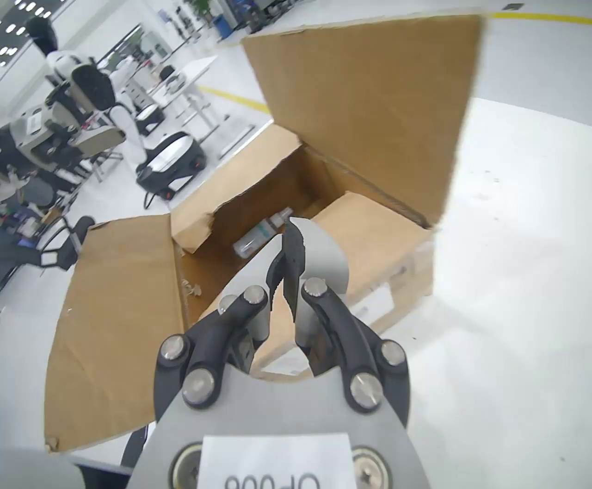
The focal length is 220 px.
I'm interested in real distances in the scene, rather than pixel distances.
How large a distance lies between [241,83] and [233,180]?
3.506 meters

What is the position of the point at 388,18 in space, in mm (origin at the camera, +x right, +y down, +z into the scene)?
(51, -108, 101)

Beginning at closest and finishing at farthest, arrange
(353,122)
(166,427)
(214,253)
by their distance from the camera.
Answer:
1. (166,427)
2. (353,122)
3. (214,253)

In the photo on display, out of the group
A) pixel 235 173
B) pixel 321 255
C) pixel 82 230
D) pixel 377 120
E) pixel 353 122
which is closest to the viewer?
pixel 321 255

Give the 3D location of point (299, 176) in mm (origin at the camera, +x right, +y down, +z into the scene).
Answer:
(24, -107, 411)

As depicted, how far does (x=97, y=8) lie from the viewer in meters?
4.470

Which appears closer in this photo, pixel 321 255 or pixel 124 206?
pixel 321 255

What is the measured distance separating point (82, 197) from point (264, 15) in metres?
4.928

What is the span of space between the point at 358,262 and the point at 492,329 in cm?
19.8

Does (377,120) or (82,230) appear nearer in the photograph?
(377,120)

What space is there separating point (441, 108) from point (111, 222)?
17.30 inches

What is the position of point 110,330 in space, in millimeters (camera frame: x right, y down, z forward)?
(-178, 97, 217)

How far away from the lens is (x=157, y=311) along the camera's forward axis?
23.8cm

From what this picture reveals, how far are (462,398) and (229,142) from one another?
245.4cm

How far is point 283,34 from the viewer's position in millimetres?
186

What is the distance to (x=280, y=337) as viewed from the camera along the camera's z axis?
171 millimetres

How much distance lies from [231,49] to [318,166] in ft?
19.227

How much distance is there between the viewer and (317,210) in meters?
0.424

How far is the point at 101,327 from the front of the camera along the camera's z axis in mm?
220

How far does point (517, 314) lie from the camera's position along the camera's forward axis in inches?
8.47

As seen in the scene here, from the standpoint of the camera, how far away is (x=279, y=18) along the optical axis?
4.130 m

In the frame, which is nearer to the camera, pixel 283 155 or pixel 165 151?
pixel 283 155

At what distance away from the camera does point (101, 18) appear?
181.80 inches
